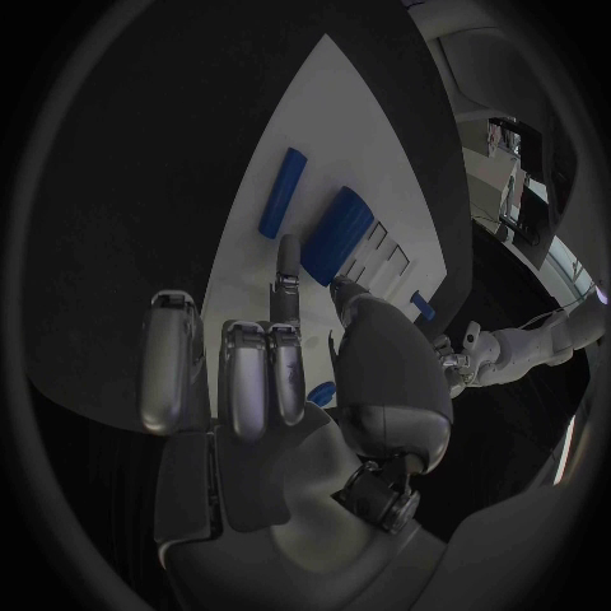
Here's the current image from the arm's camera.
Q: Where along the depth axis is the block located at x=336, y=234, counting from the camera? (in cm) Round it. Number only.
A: 12
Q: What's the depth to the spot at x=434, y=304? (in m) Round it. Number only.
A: 0.35
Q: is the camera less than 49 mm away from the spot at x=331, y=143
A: No.
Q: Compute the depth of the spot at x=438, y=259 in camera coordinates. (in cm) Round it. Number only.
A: 25
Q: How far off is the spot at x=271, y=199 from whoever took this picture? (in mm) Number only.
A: 104
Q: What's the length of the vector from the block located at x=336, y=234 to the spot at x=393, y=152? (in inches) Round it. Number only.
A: 4
